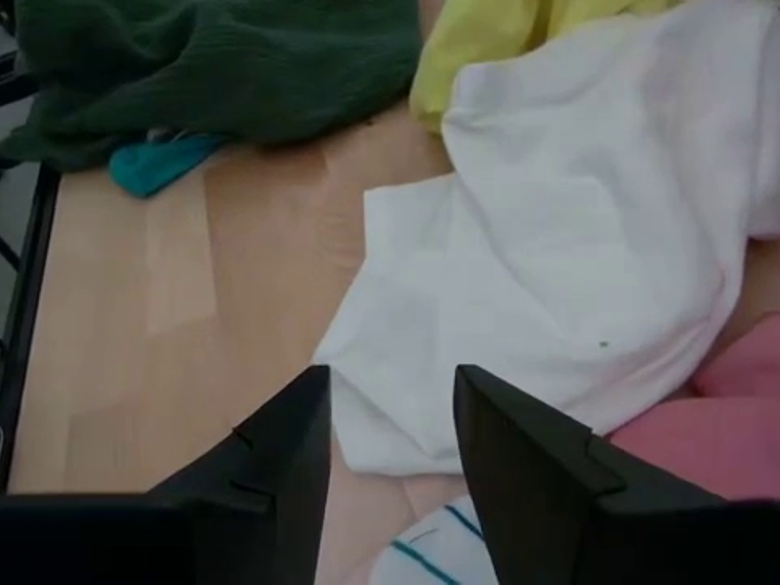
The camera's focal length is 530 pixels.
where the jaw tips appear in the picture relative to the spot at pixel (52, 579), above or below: above
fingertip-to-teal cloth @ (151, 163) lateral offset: 150 mm to the left
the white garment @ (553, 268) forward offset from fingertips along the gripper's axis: 112 mm
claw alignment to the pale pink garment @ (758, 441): 125 mm to the right / 49 mm down
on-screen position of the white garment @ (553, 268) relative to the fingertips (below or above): above
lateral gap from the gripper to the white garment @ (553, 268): 77 mm to the right
